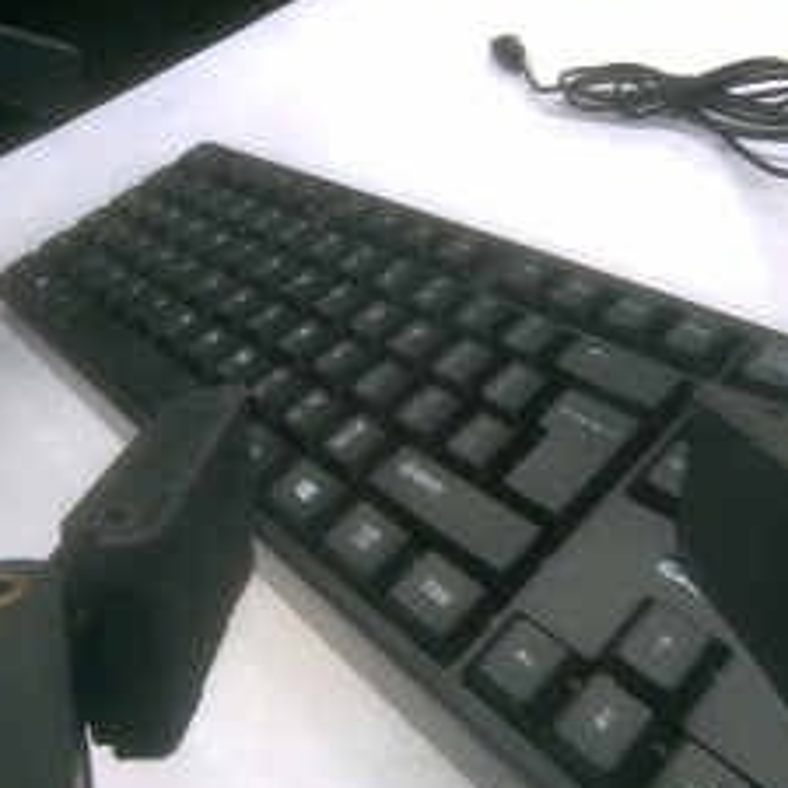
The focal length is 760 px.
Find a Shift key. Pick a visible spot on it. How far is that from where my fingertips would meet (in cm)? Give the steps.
Where the fingertips would meet: at (458, 429), depth ≈ 11.2 cm
Shift key: at (488, 537), depth ≈ 17.3 cm
Ahead = object depth − fingertip depth = 17.3 − 11.2 = 6.1 cm
Right of the fingertips ≈ 1.2 cm
Down from the fingertips ≈ 2.8 cm
Total distance = √(ahead² + right² + down²) = √(6.1² + 1.2² + 2.8²) = 6.8 cm
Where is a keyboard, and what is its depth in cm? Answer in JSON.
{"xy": [474, 376], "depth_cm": 21.0}
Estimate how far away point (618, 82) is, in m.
0.35
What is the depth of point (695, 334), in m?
0.20
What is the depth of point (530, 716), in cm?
14.4
